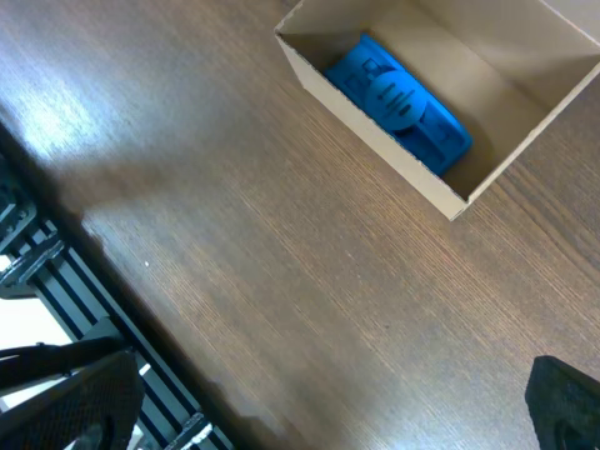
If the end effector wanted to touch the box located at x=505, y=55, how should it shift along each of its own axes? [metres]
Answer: To land the fingertips on the box, translate the gripper 0.143 metres to the right, 0.059 metres up and 0.305 metres forward.
